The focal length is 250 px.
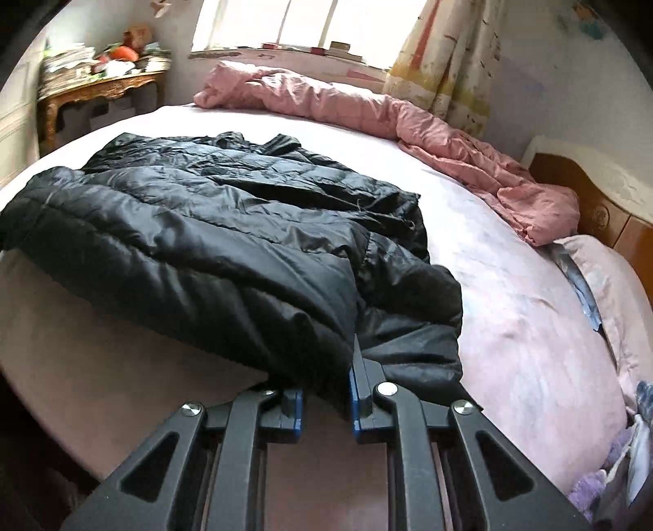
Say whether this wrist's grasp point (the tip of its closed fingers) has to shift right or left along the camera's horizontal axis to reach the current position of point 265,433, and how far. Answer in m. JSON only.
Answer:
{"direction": "left", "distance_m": 0.019}

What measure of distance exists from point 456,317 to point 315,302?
112 mm

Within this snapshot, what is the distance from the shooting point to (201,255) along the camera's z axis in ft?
0.271

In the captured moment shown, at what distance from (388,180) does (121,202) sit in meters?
0.544

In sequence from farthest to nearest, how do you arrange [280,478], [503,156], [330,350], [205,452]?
[503,156], [280,478], [330,350], [205,452]

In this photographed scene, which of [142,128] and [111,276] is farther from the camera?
[142,128]

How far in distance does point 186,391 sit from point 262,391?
9.0 cm

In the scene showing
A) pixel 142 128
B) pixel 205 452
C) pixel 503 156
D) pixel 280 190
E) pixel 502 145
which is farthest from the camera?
pixel 502 145

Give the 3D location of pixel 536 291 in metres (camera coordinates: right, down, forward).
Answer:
(0.400, 0.029, 0.352)

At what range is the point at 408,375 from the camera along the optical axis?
0.342 feet

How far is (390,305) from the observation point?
0.464 ft

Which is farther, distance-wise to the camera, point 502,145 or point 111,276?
point 502,145

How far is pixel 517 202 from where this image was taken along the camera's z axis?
62.8cm

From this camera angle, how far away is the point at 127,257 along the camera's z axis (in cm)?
7.6

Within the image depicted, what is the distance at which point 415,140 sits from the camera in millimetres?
862

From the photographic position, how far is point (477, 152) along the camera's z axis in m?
0.737

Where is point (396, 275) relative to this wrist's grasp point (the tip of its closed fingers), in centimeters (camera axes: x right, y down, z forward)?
(4.0, -3.7, 1.1)

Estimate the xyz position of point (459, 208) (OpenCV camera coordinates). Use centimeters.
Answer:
(33.3, -16.8, 55.0)

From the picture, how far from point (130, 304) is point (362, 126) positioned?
1122 millimetres

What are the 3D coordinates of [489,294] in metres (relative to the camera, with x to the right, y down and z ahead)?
(0.228, 0.026, 0.296)

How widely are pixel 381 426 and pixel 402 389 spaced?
1.6 cm

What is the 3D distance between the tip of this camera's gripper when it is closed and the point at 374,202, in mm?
189

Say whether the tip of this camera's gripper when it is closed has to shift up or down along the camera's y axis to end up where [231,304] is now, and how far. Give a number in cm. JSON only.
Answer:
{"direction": "up", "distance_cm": 2.7}

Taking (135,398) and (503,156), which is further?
(503,156)

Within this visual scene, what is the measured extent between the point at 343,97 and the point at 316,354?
1.131 m

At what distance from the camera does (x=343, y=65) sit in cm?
100.4

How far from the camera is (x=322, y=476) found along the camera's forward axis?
11.3cm
